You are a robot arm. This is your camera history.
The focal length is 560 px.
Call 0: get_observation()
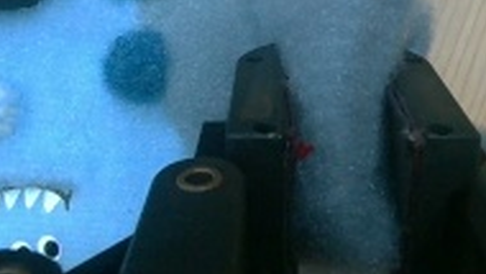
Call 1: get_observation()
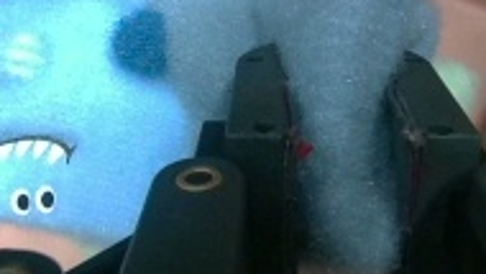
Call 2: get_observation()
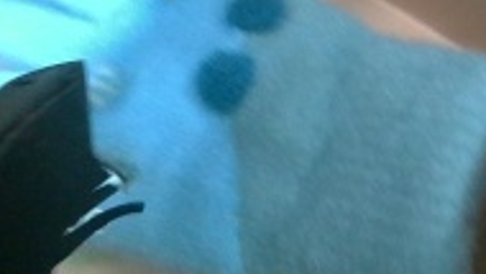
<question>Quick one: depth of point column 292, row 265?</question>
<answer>11.5 cm.</answer>
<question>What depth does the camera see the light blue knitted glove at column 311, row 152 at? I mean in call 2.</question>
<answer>11.6 cm.</answer>
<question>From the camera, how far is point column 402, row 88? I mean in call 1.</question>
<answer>8.2 cm.</answer>
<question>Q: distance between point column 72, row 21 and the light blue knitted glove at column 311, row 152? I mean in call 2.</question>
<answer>6.3 cm.</answer>
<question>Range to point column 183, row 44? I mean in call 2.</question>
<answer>12.4 cm.</answer>
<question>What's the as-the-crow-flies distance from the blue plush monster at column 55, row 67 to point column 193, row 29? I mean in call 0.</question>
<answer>2.5 cm.</answer>
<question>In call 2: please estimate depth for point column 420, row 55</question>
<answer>11.3 cm.</answer>
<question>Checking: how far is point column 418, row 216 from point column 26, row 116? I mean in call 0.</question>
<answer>6.9 cm.</answer>
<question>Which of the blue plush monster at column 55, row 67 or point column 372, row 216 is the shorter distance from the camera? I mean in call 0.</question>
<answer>Point column 372, row 216.</answer>
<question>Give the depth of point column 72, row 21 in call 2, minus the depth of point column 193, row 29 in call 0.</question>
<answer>3.6 cm.</answer>
